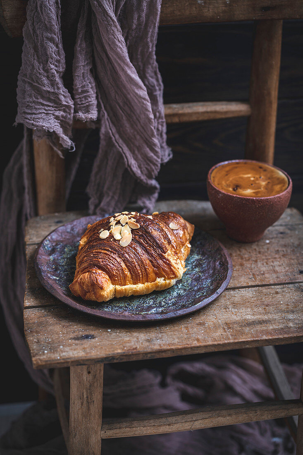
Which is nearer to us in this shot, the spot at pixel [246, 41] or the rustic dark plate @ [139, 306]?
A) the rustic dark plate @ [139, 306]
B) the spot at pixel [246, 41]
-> A
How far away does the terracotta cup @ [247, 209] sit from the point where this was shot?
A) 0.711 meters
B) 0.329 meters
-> A
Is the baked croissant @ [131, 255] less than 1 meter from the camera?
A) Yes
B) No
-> A
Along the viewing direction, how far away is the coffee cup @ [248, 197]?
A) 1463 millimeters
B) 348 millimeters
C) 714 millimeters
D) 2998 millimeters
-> C
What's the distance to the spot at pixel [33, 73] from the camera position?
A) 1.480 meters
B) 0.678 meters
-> B
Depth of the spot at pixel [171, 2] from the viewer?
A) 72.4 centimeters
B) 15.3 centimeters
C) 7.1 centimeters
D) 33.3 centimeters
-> A
